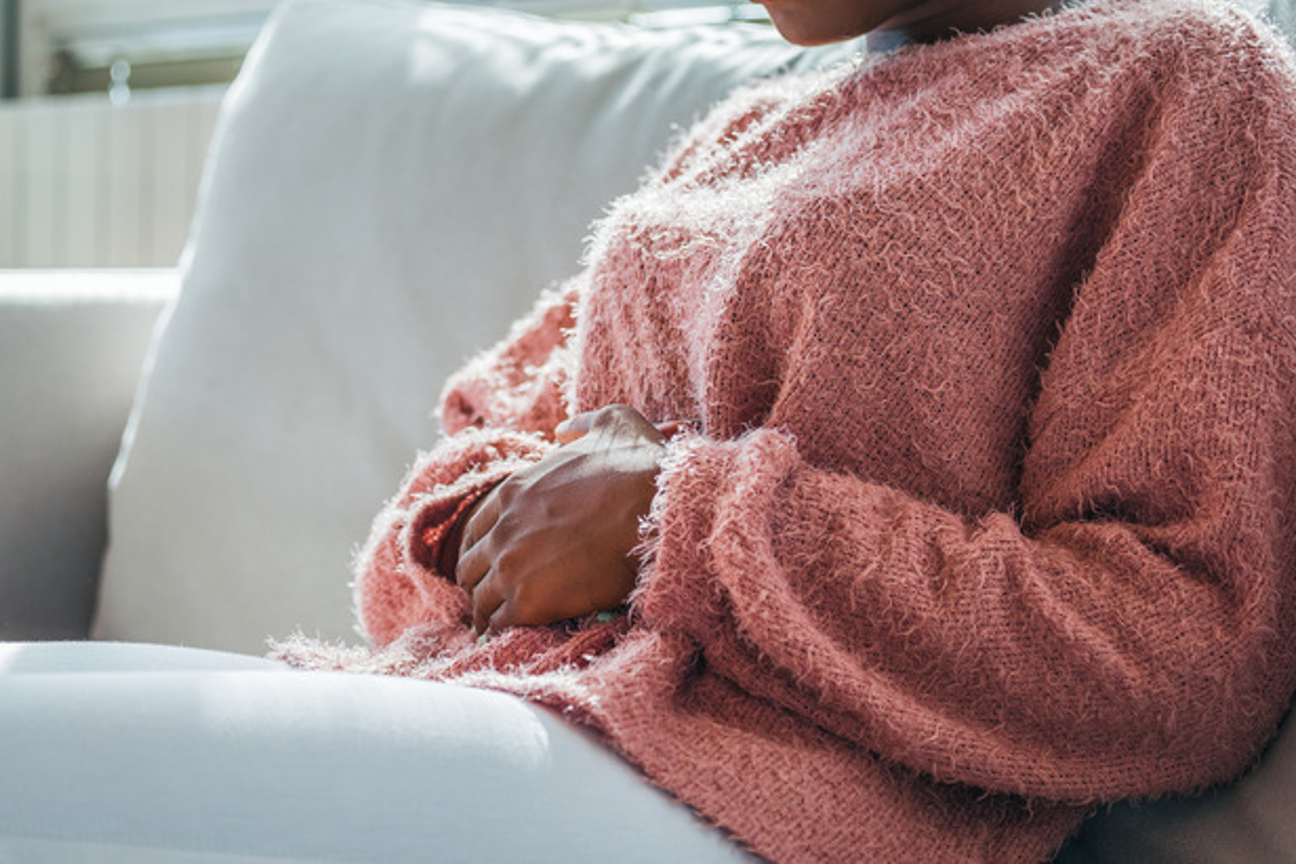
Query: Who's farther from the camera here, the white radiator or the white cushion at 367,280?
Result: the white radiator
